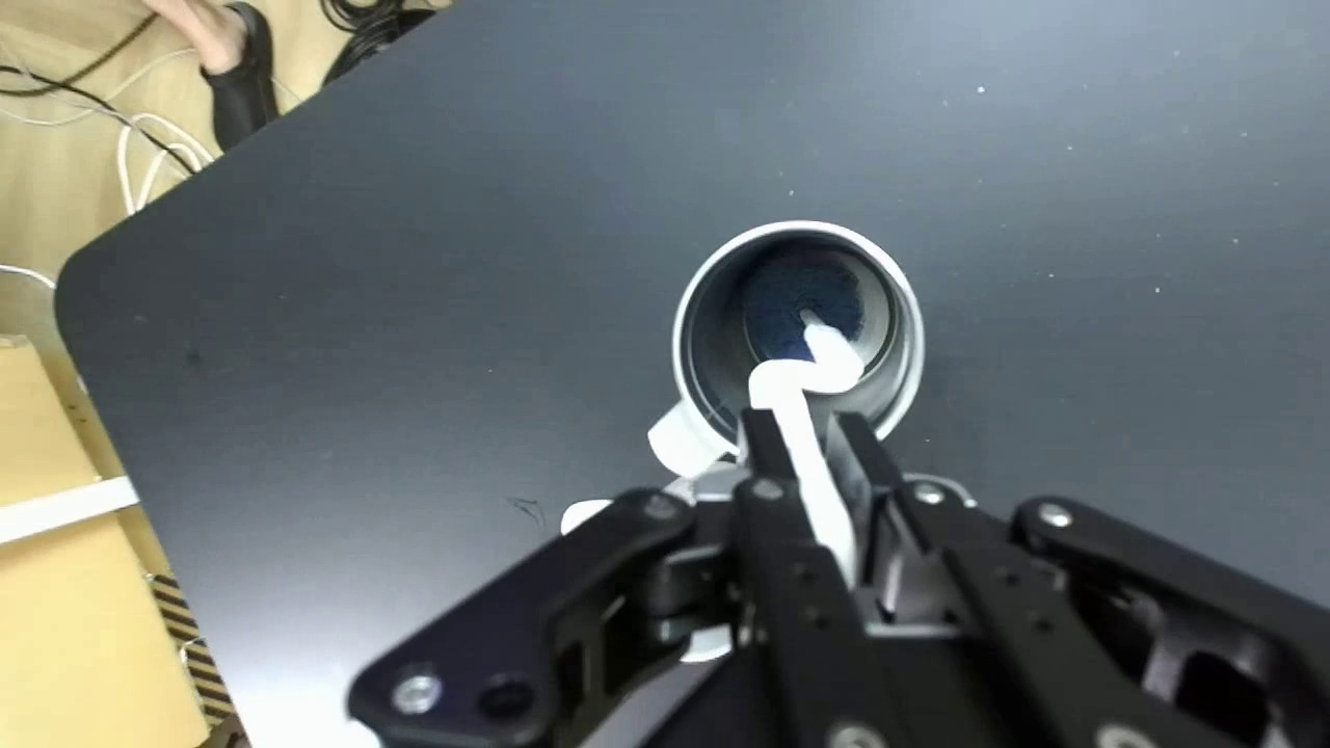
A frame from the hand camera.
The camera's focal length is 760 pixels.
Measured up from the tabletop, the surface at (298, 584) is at 0 mm.
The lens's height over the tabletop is 492 mm.
